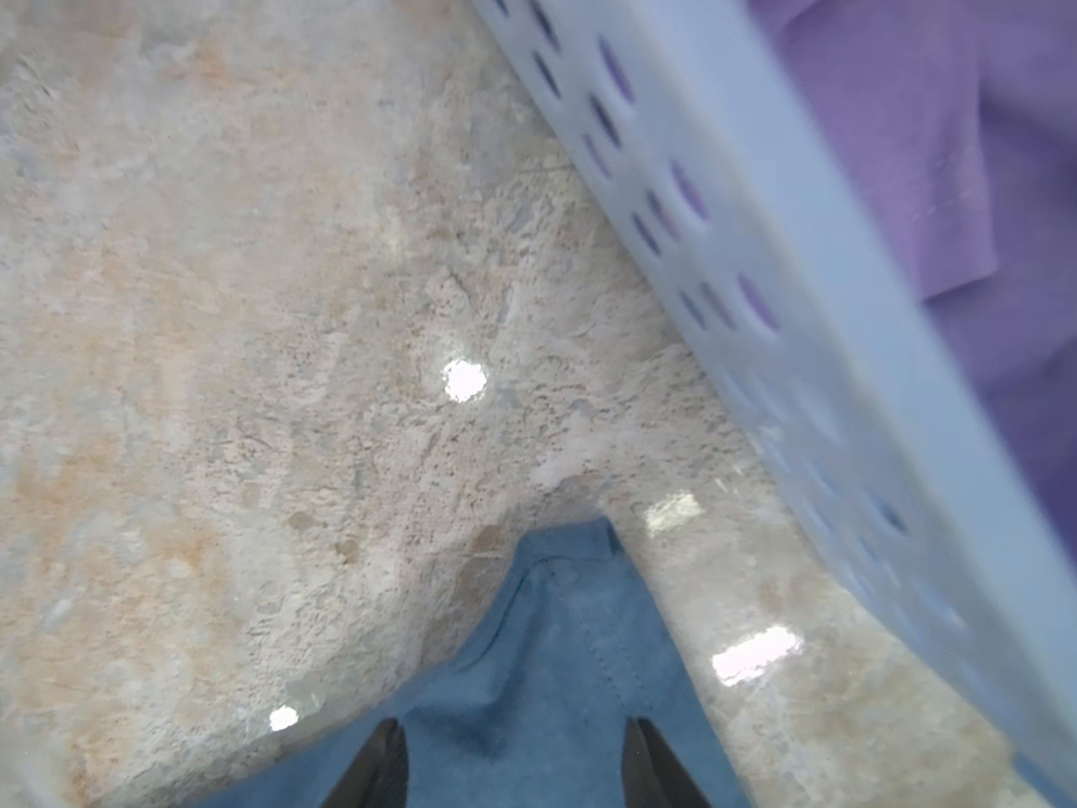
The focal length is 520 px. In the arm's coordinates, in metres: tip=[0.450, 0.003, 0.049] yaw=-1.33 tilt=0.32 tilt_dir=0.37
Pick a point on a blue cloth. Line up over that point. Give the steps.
Blue cloth: at (511, 717)
Going straight down, the gripper lands at: (534, 653)
Gap right in the picture ~ -0.005 m
Gap up in the picture ~ -0.016 m
Picture right, in the arm's axes = (cos(yaw), sin(yaw)) = (cos(-1.33), sin(-1.33)) = (0.238, -0.971)
Picture up, in the arm's axes = (-sin(yaw), cos(yaw)) = (0.971, 0.238)
Move = gap right * picture right + gap up * picture up = -0.005 * (0.238, -0.971) + (-0.016) * (0.971, 0.238) = (-0.017, 0.001) m
Goal = tip + move = (0.450, 0.003) + (-0.017, 0.001) = (0.433, 0.004) m
Length of the move = sqrt((-0.017)**2 + 0.001**2) = 0.017 m
Lined up already (within 0.02 m)? 0.017 < 0.02, so yes
